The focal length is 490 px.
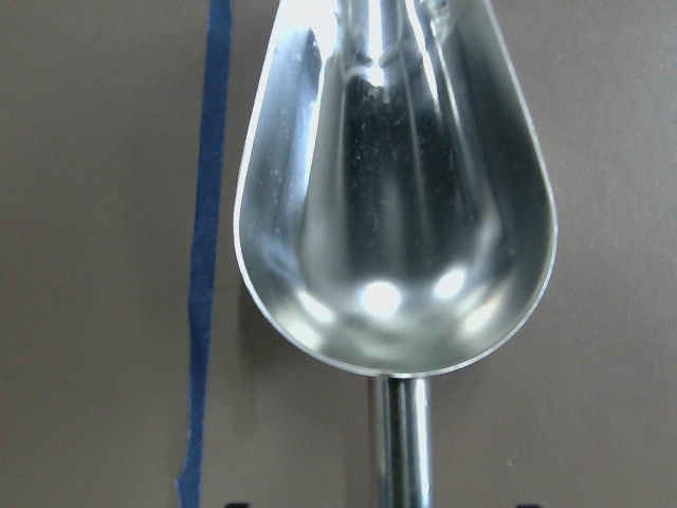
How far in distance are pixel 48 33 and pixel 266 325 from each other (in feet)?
0.49

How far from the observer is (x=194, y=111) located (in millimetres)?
198

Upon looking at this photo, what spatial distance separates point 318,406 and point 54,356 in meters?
0.11

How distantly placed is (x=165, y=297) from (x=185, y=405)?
0.141 feet

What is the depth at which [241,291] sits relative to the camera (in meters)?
0.19

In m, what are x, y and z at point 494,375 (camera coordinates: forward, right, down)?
(0.191, 0.060, 0.048)

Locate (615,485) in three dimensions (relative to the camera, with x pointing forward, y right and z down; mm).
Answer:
(188, 106, 90)

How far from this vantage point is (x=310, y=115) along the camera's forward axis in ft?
0.58

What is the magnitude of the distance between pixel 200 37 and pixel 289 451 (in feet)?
0.56

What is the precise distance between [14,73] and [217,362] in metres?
0.15

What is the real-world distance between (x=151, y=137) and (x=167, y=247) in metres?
0.04

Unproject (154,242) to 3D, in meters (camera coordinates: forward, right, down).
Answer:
(0.196, -0.074, -0.004)

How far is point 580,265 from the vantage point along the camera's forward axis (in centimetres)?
19.3

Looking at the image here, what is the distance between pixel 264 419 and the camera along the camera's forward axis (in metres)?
0.19

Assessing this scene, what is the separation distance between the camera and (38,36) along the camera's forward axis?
201mm

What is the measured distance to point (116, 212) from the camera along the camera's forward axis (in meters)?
0.20

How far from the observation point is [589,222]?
0.19 meters

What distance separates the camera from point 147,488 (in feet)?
0.62
